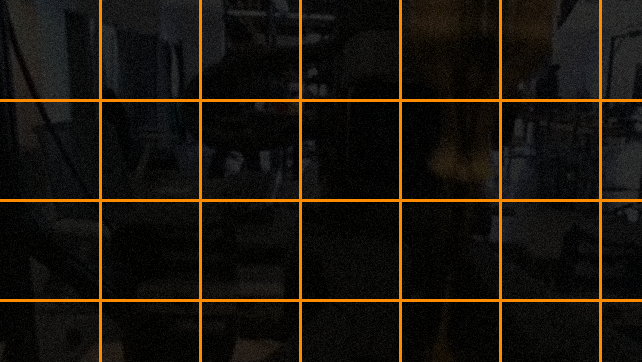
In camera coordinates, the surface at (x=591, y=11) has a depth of 4.56 m.
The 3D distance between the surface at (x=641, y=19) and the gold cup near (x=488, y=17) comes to 5.69 m.
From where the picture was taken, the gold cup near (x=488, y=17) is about 0.07 m away.
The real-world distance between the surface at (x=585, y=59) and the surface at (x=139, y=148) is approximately 4.14 m.
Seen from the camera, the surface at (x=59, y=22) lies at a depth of 5.30 m.
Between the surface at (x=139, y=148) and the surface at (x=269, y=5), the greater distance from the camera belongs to the surface at (x=269, y=5).
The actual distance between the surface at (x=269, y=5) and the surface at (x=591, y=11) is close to 3.17 m.
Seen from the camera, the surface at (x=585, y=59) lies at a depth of 4.64 m.
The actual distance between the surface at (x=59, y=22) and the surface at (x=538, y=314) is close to 6.05 m.
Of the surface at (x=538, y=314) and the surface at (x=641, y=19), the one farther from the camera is the surface at (x=641, y=19).
